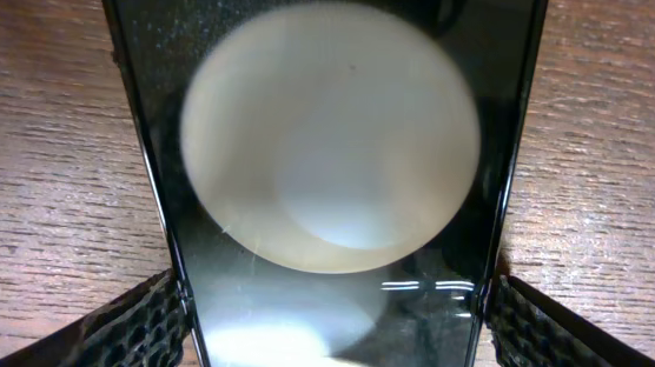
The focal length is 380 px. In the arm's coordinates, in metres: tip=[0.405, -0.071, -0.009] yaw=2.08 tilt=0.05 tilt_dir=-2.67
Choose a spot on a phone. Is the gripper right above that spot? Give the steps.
Phone: at (390, 317)
Where the gripper would land: (345, 293)
Error right in the image ≈ 0.012 m
Error up in the image ≈ -0.008 m
Image right, in the arm's axes = (cos(yaw), sin(yaw)) = (cos(2.08), sin(2.08)) = (-0.487, 0.873)
Image up, in the arm's axes = (-sin(yaw), cos(yaw)) = (-0.873, -0.487)
Move = error right * image right + error up * image up = 0.012 * (-0.487, 0.873) + (-0.008) * (-0.873, -0.487) = (0.001, 0.014) m
Target = tip + move = (0.405, -0.071) + (0.001, 0.014) = (0.406, -0.057) m
Distance to move = sqrt(0.001^2 + 0.014^2) = 0.014 m
Lined up (within 0.02 m)? 0.014 < 0.02, so yes
